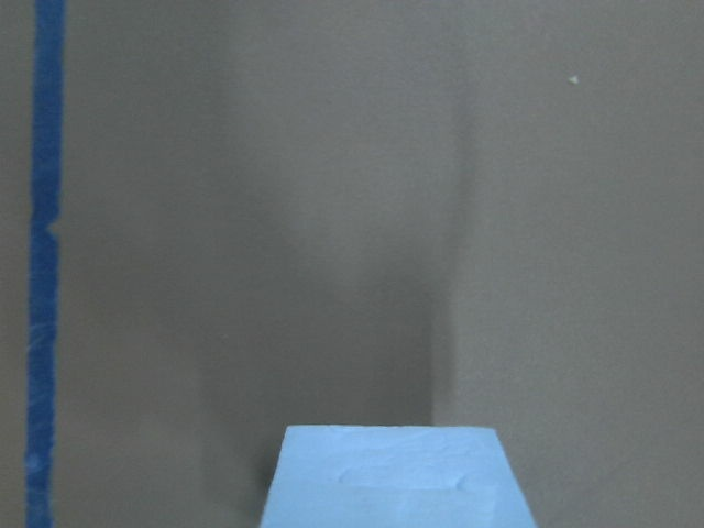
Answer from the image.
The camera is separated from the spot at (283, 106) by 0.182 metres.
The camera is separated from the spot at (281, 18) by 0.179 metres.
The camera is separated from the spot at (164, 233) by 0.184 metres.
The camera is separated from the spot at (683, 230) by 0.191 metres.
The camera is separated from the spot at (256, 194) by 0.184 metres.
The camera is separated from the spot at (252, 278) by 0.186 metres.
